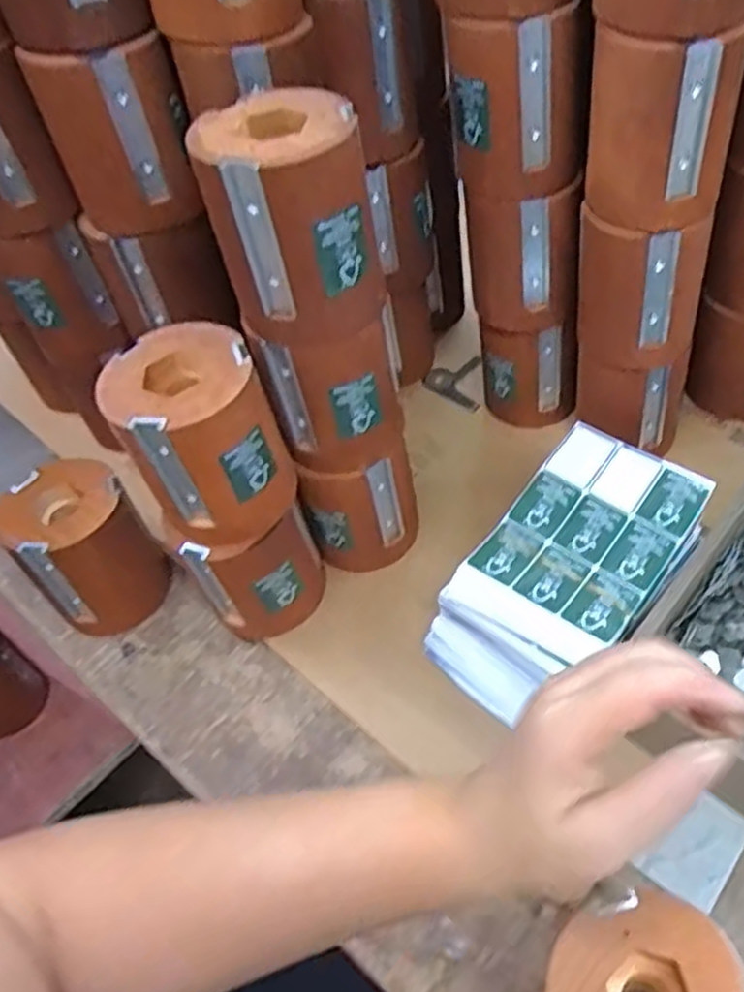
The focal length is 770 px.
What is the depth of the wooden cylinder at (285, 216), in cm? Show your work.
Opposite edges: (259, 93), (339, 339)
Real span ≈ 13.1 cm
Span in the image = √((339 - 259)² + (339 - 93)²) = 259 px
Depth = focal length × real span / span in the image = 770 × 13.1 / 259 = 38.9 cm
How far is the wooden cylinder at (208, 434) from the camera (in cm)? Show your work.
Opposite edges: (152, 331), (238, 545)
Real span ≈ 13.0 cm
Span in the image = √((238 - 152)² + (545 - 331)²) = 231 px
Depth = focal length × real span / span in the image = 770 × 13.0 / 231 = 43.3 cm
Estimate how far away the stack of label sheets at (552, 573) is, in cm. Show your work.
Opposite edges: (668, 461), (472, 701)
Real span ≈ 19.9 cm
Span in the image = √((668 - 472)² + (701 - 461)²) = 310 px
Depth = focal length × real span / span in the image = 770 × 19.9 / 310 = 49.4 cm
